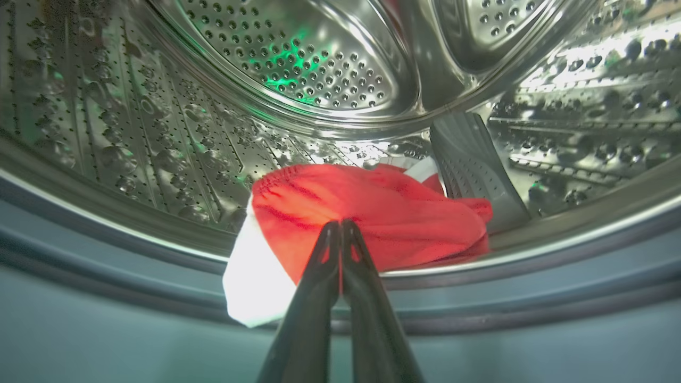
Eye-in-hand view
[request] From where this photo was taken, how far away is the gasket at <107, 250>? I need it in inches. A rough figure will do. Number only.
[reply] 5
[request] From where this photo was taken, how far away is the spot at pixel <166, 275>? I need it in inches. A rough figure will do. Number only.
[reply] 5
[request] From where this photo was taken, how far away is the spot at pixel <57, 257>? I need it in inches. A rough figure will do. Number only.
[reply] 4
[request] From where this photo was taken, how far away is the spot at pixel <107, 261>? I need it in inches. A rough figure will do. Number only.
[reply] 5
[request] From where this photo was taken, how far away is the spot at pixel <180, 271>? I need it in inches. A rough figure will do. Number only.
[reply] 5
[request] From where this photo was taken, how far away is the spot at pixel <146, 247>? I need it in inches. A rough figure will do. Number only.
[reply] 5
